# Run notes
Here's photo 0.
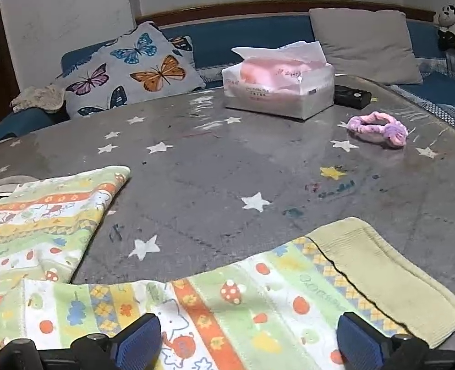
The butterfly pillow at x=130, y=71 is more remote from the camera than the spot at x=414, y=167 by 118 cm.
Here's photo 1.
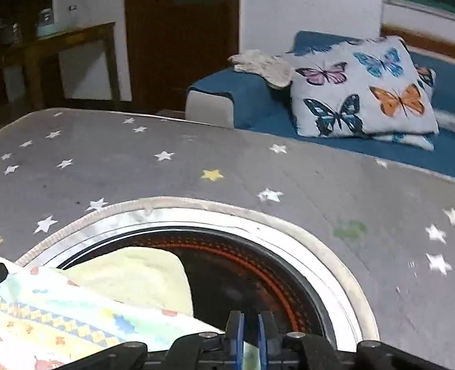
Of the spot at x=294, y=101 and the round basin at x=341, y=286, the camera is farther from the spot at x=294, y=101.
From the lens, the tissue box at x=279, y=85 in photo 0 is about 39 cm away.
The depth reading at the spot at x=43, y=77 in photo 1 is 256 cm.
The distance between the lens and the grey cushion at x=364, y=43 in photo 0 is 165 cm.
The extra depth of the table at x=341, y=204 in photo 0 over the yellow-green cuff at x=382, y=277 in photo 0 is 8 cm.
